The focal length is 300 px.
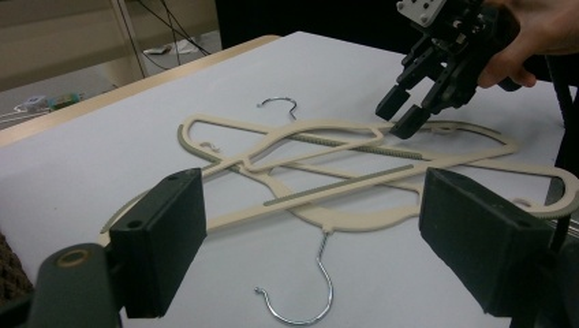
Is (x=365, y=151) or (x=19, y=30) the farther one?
(x=19, y=30)

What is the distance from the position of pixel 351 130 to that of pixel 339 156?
4.6cm

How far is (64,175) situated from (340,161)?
28.6cm

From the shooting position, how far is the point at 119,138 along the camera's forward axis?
353 mm

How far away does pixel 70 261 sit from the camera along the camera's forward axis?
6.1 centimetres

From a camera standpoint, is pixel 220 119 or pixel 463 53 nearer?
pixel 463 53

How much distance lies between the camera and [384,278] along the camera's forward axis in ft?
0.69

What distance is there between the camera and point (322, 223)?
0.25 metres

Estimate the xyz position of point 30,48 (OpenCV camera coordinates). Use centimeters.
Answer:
(-104.8, -46.8, 119.1)

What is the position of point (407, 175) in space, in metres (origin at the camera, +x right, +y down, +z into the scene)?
(0.115, 0.011, 0.288)

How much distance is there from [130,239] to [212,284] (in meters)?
0.16

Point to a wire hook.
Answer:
[331, 294]

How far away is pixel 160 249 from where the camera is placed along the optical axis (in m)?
0.07

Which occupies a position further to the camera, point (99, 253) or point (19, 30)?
point (19, 30)

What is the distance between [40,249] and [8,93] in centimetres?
221.7

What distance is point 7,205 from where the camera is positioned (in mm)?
273

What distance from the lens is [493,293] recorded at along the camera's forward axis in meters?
0.07

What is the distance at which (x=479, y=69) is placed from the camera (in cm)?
26.6
